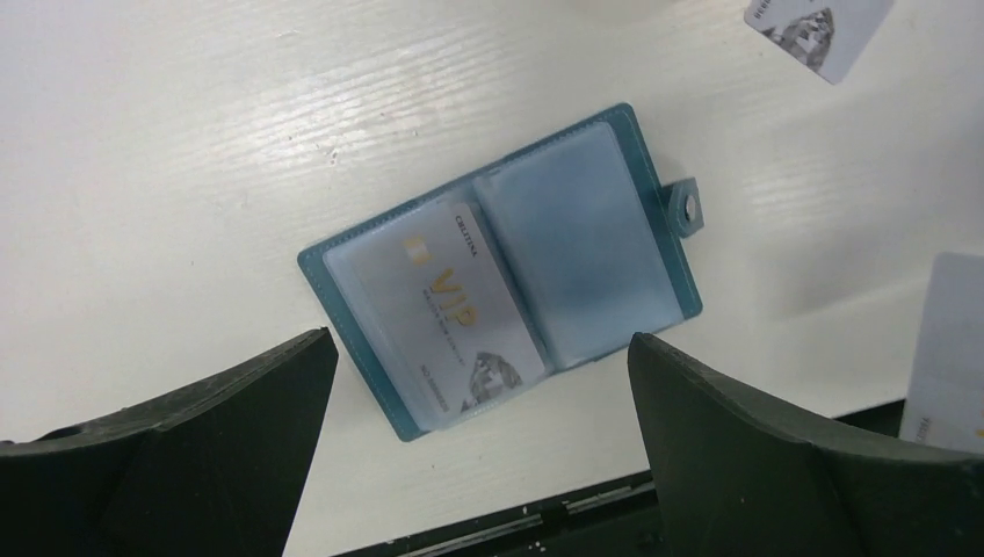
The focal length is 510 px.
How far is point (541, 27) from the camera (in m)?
0.205
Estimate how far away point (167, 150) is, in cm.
20.8
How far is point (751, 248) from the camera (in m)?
0.235
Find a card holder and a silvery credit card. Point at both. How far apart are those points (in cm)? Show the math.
Card holder: at (500, 281), depth ≈ 21.7 cm
Silvery credit card: at (449, 322), depth ≈ 21.9 cm
Gap across the image ≈ 2.8 cm
Depth gap = 21.9 − 21.7 = 0.2 cm
Distance = √(gap across the image² + depth gap²) = √(2.8² + 0.2²) = 2.8 cm
